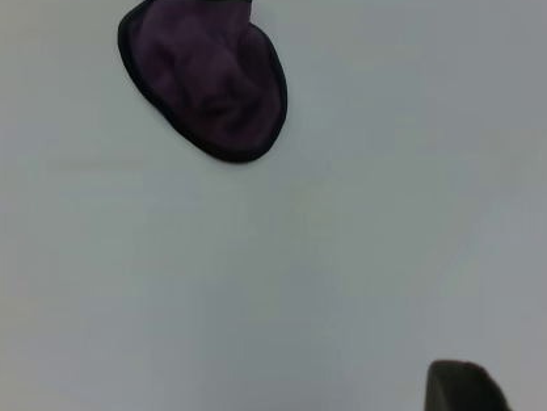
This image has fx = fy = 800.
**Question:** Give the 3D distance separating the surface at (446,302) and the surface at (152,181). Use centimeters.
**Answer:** 21.6 cm

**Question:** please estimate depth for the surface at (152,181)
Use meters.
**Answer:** 0.558 m

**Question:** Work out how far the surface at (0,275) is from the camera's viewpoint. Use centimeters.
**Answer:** 50.5 cm

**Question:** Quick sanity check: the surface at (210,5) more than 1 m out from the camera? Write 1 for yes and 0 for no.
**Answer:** 0

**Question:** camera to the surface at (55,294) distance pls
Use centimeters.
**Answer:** 50.4 cm

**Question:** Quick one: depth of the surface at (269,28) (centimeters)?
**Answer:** 65.1 cm

